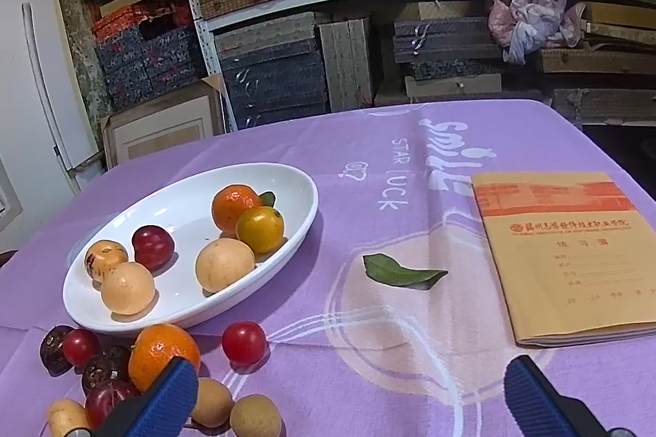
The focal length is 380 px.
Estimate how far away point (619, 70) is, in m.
0.929
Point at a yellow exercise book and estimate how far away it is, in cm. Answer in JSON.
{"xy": [588, 257], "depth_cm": 23.3}
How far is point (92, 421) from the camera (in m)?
0.160
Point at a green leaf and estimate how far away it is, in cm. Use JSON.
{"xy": [402, 272], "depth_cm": 26.1}
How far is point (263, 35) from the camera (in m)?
1.199
